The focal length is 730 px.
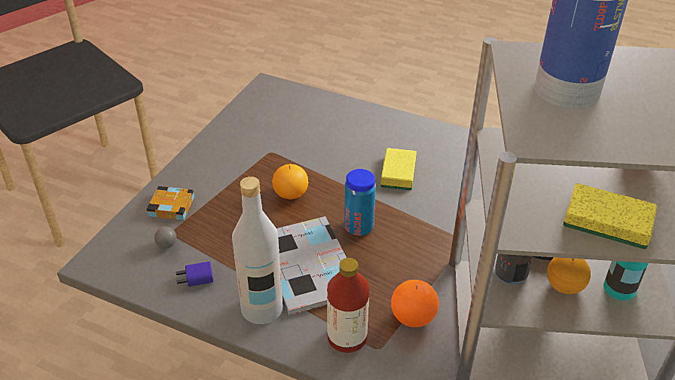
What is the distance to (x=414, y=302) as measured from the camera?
126.1 centimetres

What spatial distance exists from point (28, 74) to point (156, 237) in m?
1.256

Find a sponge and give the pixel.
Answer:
[611, 216]

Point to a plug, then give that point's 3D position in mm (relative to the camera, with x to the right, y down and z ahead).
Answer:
(197, 274), at (-262, 157, 1370)

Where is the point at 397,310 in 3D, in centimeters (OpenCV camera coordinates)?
(10.4, 20.9, 127.7)

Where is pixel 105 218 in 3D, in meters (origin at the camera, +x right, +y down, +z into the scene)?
(-0.804, 0.098, 2.552)

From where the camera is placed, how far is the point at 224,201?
1.556m

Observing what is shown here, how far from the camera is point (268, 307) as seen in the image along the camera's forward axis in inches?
50.74

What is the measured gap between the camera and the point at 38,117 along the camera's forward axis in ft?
7.269

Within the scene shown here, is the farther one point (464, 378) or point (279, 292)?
point (279, 292)

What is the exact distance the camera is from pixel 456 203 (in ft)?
5.102

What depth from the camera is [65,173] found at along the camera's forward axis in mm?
2730

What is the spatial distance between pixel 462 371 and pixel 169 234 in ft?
2.038

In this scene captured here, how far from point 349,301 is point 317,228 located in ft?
1.047

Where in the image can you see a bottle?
[257,258]

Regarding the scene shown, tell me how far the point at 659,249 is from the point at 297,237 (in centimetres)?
69.2

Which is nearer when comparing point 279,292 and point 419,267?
point 279,292

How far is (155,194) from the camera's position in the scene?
1541mm

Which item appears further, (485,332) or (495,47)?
(485,332)

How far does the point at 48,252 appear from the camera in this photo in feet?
7.961
